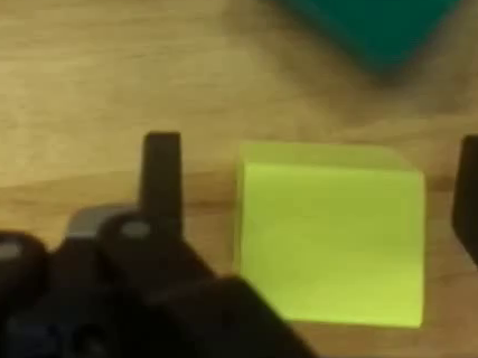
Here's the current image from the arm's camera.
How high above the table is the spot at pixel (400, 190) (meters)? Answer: Its height is 0.030 m.
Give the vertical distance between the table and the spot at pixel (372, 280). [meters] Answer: It's 0.029 m up.
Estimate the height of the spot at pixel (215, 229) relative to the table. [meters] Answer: Its height is 0.000 m.
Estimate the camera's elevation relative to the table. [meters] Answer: It's 0.183 m up.
